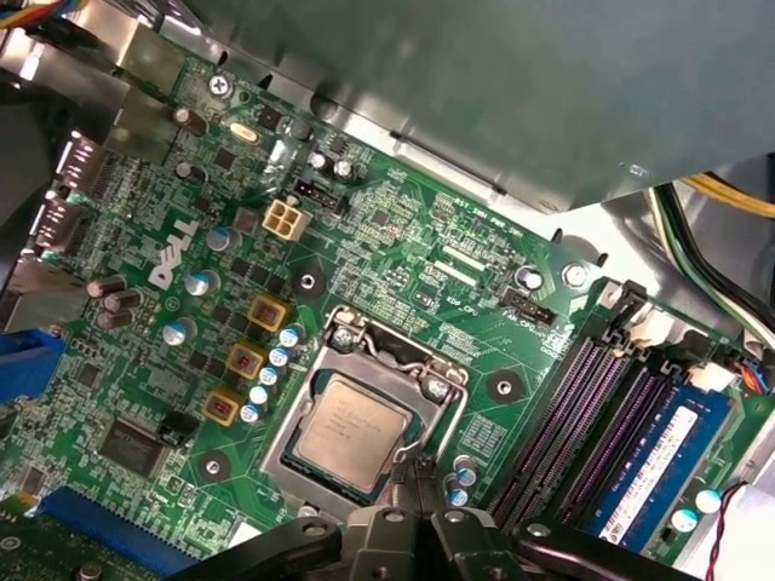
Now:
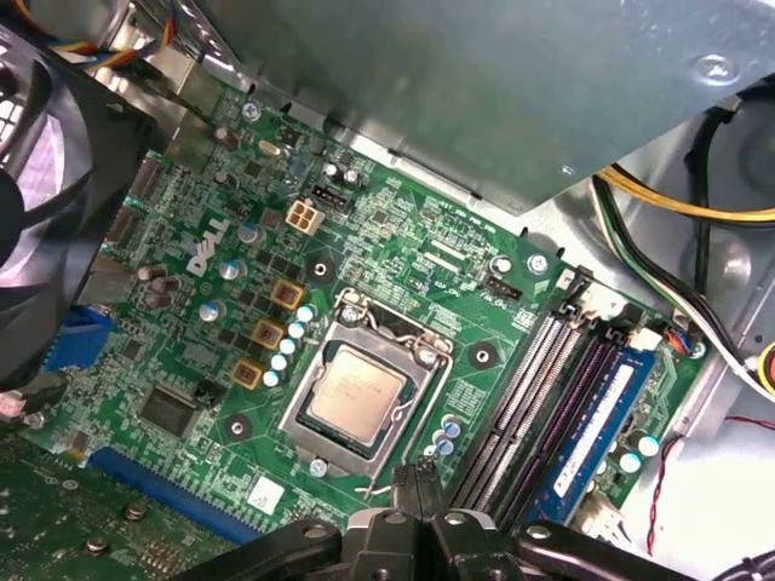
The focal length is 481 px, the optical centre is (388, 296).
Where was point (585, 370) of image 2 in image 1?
[631, 408]
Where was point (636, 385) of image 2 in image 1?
[700, 437]
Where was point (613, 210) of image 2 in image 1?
[675, 208]
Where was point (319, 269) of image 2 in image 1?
[306, 281]
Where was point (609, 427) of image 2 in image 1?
[664, 488]
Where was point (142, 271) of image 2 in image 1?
[92, 286]
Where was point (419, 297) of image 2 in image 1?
[428, 315]
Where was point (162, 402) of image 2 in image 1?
[125, 437]
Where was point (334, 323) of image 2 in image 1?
[325, 348]
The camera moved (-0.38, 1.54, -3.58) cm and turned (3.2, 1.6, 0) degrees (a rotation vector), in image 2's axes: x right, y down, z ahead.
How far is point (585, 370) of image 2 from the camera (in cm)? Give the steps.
In image 1: (631, 408)
Lens distortion: small
Without the rotation = (631, 408) rotated by (-3.2, -1.6, 0) degrees = (618, 435)
Parallax in y = 435 - 370 = 65 px
Pixels from centre = 435 - 296 = 139 px
Depth = (focal length * move down - pixels from centre * move ahead) / parallax = (481 * 1.54 - 139 * (-3.58)) / 65 = (740.74 - (-497.62)) / 65 = 1238.36 / 65 = 19.1 cm
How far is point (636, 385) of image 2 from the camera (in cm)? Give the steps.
In image 1: (700, 437)
Lens distortion: small
Without the rotation = (700, 437) rotated by (-3.2, -1.6, 0) degrees = (687, 464)
Parallax in y = 464 - 385 = 79 px
Pixels from centre = 464 - 296 = 168 px
Depth = (focal length * move down - pixels from centre * move ahead) / parallax = (481 * 1.54 - 168 * (-3.58)) / 79 = (740.74 - (-601.44)) / 79 = 1342.18 / 79 = 17.0 cm
